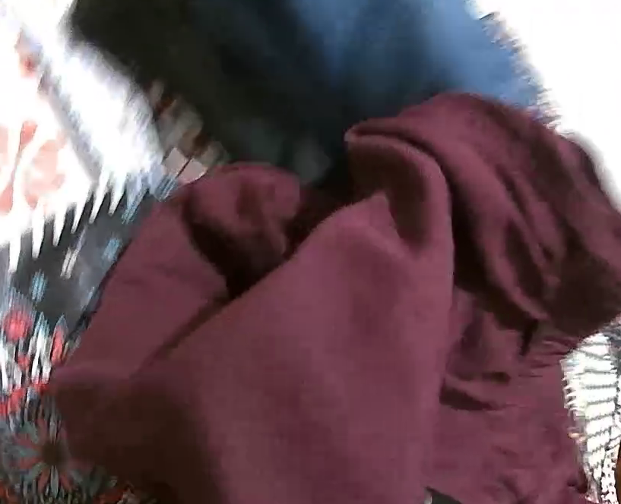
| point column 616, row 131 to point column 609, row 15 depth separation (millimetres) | 181 |
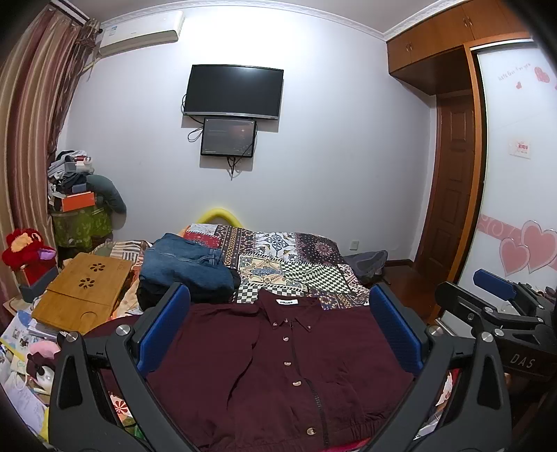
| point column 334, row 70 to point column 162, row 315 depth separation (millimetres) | 1375 |
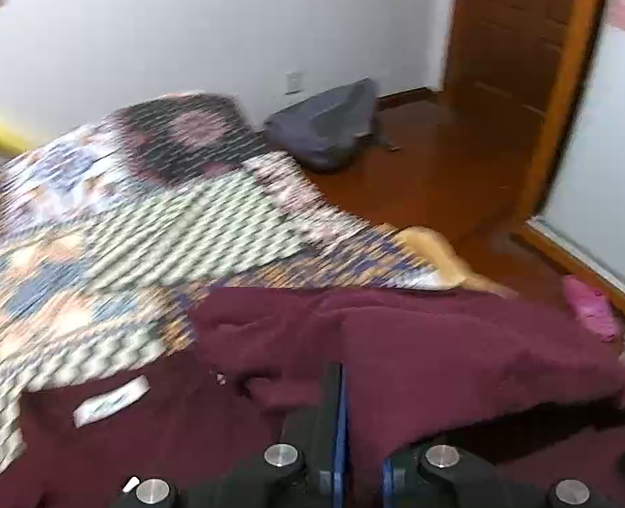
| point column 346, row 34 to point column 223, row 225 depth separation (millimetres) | 1092 |
